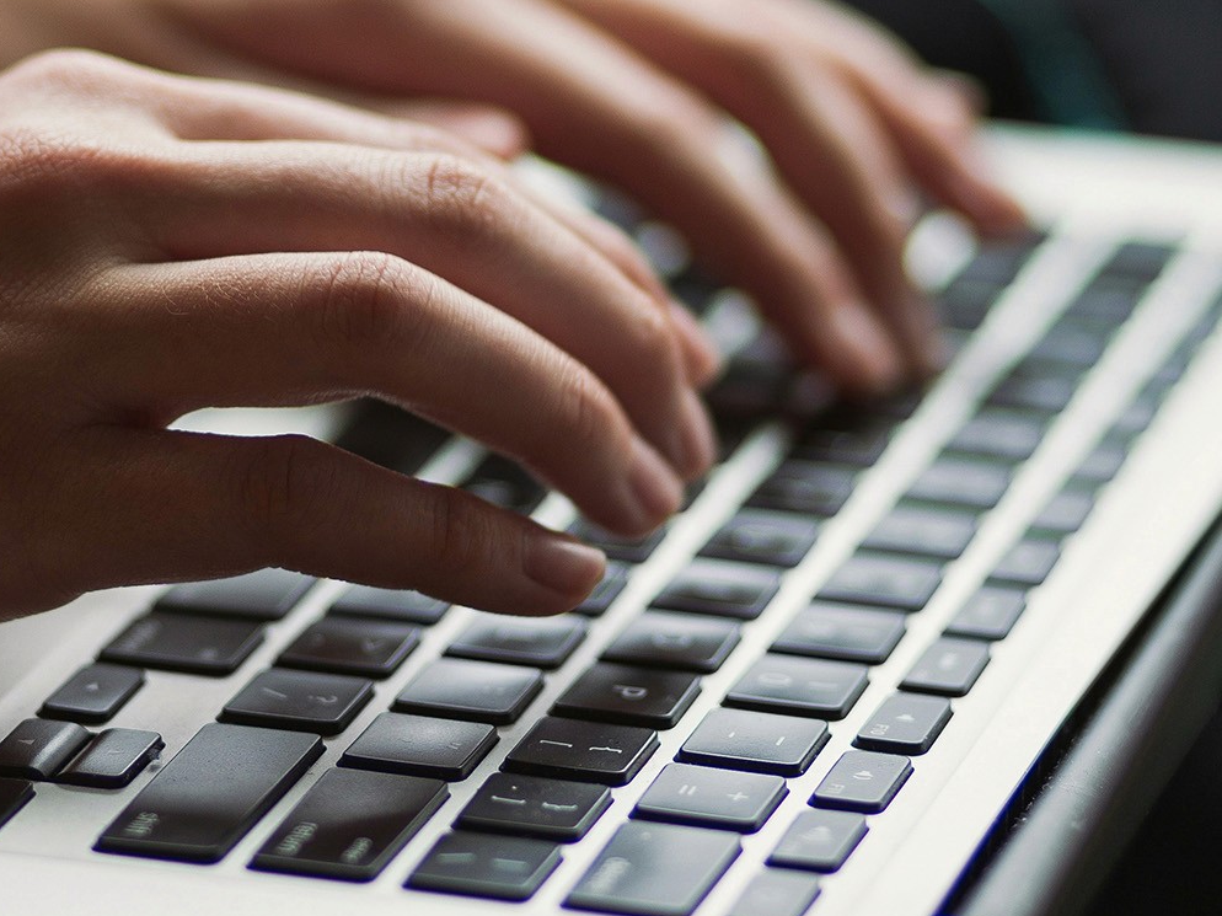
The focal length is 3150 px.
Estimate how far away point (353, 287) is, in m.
0.403
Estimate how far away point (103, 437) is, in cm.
40.2
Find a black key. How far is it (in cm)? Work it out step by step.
Position in the image: (209, 792)
Edges: (103, 851), (312, 737)
Size in the image = √((312 - 103)² + (851 - 737)²) = 238 px
True size ≈ 2.9 cm
Distance = focal length × true size / size in the image = 3150 × 2.9 / 238 = 38.4 cm
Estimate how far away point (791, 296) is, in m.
0.511
